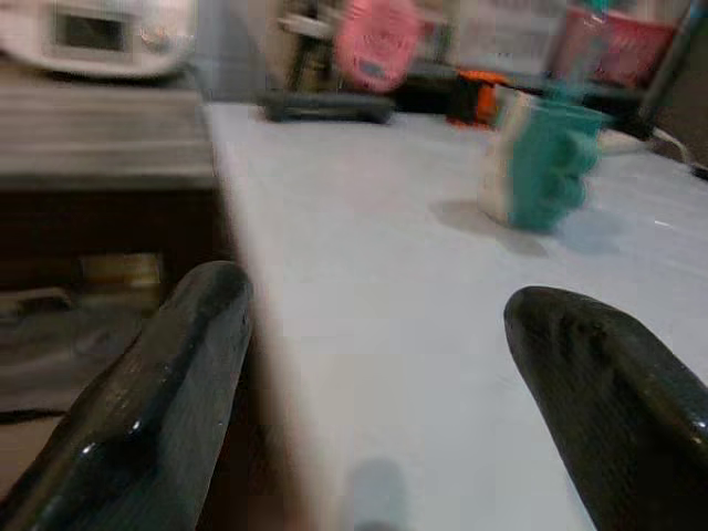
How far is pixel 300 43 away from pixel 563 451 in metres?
0.878

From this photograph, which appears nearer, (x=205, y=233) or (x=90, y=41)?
(x=205, y=233)

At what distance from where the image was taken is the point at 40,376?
798 millimetres

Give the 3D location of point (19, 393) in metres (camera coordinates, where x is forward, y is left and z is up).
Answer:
(0.787, 0.602, -0.228)

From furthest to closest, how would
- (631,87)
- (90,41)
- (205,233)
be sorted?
(631,87)
(90,41)
(205,233)

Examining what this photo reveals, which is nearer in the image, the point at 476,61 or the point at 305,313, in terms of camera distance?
the point at 305,313

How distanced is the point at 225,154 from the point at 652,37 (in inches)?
36.22

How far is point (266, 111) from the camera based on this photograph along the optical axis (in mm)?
613

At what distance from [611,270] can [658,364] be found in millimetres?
295

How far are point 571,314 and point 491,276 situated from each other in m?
0.217

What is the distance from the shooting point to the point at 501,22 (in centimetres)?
79.3

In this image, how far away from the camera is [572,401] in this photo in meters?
0.077

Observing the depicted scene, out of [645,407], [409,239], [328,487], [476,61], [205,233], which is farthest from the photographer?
[476,61]

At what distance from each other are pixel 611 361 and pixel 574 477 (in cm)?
2.4

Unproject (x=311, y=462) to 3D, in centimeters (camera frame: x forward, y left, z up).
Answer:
(16.1, 1.7, -7.1)

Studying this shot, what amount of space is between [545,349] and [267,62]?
1086 mm

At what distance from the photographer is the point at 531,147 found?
0.329 meters

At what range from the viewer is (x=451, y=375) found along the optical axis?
0.200m

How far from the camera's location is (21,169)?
35.6 cm

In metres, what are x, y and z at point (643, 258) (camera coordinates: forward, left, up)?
(0.351, -0.224, 0.005)

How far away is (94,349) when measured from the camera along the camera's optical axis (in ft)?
2.721

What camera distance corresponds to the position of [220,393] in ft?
0.259
